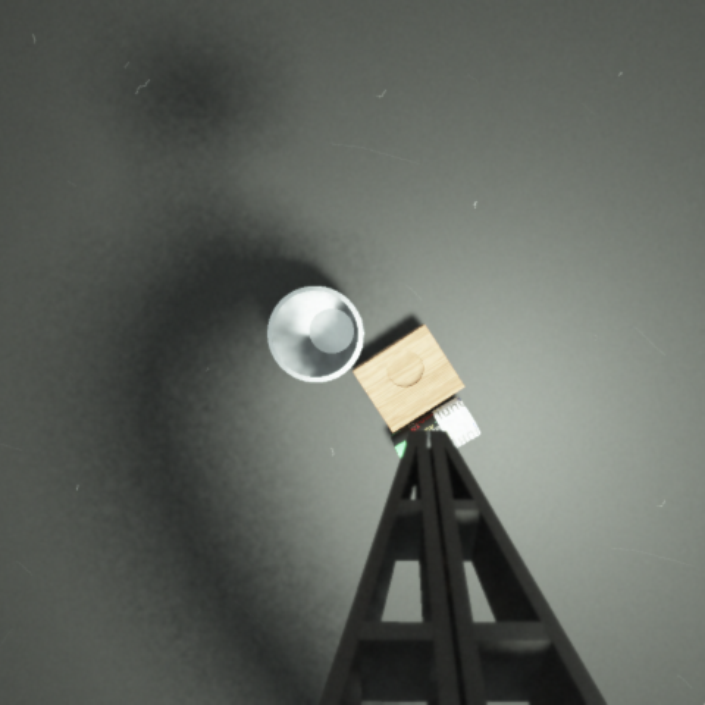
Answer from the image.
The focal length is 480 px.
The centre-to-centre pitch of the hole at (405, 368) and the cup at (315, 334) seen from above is 6.3 centimetres.
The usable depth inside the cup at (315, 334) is 8.3 centimetres.
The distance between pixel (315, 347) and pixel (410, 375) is 7.9 centimetres.
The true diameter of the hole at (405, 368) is 2.7 centimetres.
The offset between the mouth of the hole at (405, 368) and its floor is 0.4 centimetres.
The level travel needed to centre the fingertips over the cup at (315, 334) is 5.8 centimetres.
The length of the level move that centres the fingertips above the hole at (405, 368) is 0.7 centimetres.
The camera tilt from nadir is 6°.
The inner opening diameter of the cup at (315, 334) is 5.3 centimetres.
